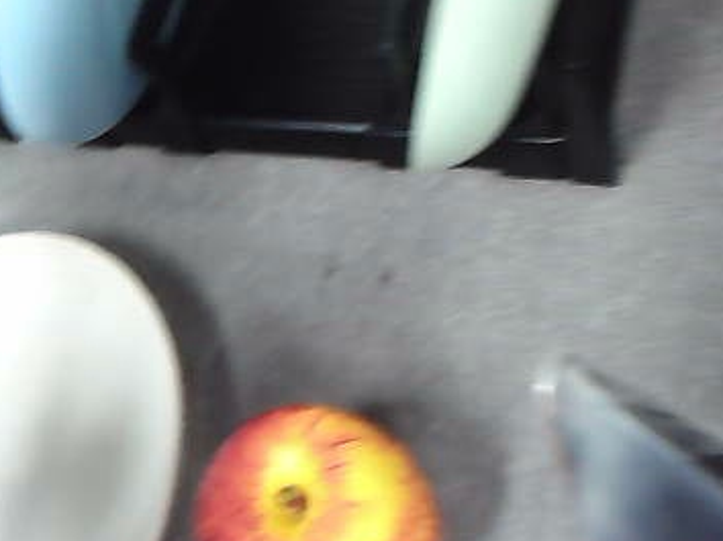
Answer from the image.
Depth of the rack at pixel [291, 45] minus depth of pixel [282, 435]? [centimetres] 13.4
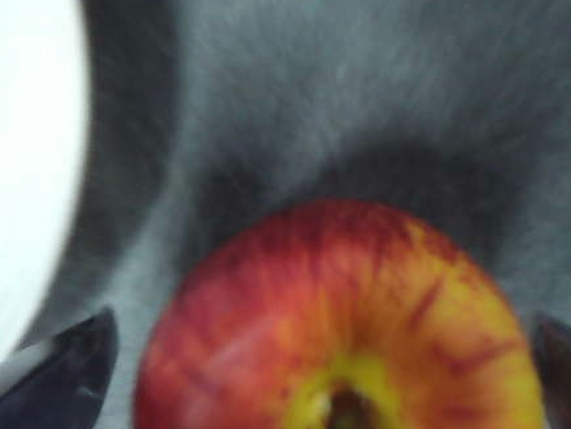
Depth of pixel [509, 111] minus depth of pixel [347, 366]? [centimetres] 5.3
